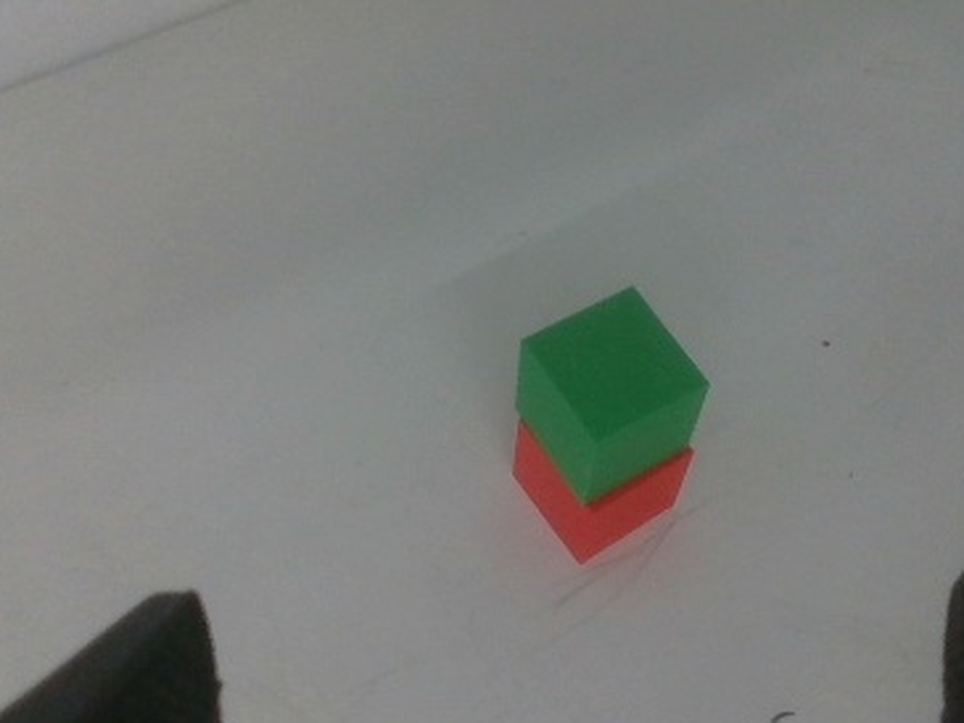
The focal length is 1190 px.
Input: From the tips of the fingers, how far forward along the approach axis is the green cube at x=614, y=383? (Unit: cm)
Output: About 28.6 centimeters.
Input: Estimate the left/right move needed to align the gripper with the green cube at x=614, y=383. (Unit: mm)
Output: Best guess: 18 millimeters to the right.
